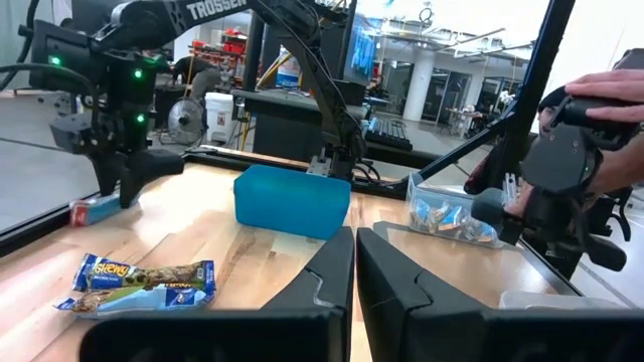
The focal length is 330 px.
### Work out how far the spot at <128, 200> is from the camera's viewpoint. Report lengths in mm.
It's about 499 mm away.

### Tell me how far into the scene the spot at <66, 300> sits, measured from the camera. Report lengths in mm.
It's about 316 mm away.

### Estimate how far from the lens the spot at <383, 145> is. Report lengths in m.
Estimated at 1.675 m.

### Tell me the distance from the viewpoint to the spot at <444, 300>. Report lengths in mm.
The spot at <444, 300> sits about 61 mm away.

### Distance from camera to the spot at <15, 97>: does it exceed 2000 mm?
yes

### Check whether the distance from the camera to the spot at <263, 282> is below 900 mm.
yes

